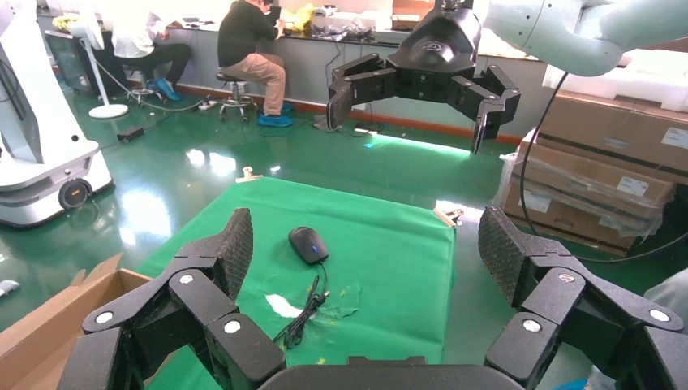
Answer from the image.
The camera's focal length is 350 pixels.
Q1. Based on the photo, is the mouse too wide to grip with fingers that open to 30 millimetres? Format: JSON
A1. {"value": true}

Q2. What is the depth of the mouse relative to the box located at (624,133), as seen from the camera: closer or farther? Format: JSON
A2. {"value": "closer"}

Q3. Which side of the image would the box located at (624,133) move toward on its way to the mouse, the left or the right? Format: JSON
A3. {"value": "left"}

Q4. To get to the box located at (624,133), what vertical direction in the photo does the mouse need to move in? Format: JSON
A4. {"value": "up"}

